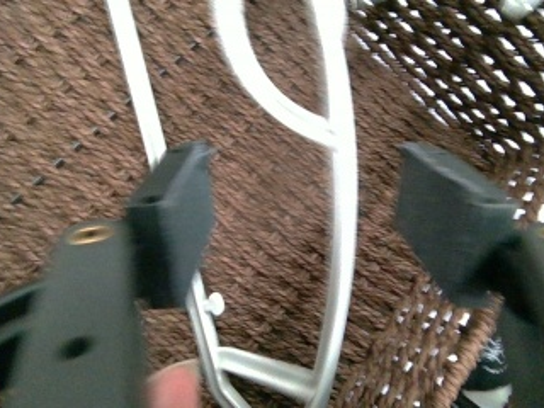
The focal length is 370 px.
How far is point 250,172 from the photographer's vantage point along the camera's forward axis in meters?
0.201

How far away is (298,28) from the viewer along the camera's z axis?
22.4cm

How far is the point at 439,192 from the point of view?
92 millimetres

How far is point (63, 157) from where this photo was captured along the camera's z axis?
178mm

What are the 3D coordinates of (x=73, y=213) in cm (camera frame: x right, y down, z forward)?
(-9.3, 0.4, 17.6)

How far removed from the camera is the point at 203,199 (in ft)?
0.331

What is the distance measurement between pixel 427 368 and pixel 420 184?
102 millimetres

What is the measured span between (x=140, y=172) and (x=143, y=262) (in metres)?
0.113

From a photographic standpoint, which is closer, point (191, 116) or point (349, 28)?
point (191, 116)

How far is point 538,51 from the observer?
17.4 cm

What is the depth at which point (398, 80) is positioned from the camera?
23.8cm

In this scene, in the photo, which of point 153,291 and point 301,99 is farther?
point 301,99

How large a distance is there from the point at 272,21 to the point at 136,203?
18.1 cm

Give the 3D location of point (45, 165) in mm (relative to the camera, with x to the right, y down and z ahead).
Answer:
(-106, -18, 176)

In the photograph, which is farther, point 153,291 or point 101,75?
point 101,75

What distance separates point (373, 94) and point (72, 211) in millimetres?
182

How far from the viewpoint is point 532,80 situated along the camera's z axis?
7.34 inches
